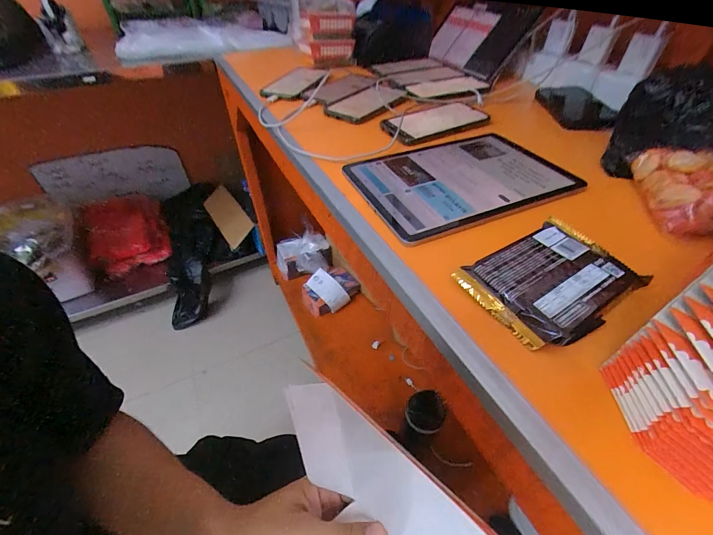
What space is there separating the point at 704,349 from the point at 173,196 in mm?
1615

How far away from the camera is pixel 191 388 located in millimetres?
1061

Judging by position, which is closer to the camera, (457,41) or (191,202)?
(457,41)

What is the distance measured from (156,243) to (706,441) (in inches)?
58.71

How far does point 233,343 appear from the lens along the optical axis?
47.56 inches

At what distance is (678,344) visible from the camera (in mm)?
167

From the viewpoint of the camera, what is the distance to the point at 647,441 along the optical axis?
0.182 m

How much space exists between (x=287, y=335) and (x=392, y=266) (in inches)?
39.77

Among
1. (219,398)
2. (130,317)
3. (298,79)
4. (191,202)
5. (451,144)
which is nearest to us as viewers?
(451,144)

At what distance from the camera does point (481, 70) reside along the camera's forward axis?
63.2 cm

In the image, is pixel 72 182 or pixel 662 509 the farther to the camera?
pixel 72 182

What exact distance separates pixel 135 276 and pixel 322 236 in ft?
2.417

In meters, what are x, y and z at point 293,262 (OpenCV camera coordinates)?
(-0.227, -0.019, 1.148)

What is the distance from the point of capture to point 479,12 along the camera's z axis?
0.701 m

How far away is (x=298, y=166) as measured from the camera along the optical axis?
1.373 feet

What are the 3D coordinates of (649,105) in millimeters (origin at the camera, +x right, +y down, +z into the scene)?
(379, -210, 413)

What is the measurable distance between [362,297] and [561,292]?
887 mm

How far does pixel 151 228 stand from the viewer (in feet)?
4.248

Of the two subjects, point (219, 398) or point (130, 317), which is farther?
point (130, 317)

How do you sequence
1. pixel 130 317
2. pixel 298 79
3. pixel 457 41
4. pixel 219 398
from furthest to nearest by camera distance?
pixel 130 317
pixel 219 398
pixel 457 41
pixel 298 79

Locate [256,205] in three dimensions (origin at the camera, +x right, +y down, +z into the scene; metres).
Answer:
(-0.349, -0.218, 1.117)

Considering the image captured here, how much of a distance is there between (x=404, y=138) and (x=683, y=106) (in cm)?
33.9

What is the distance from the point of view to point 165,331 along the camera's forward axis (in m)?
1.183
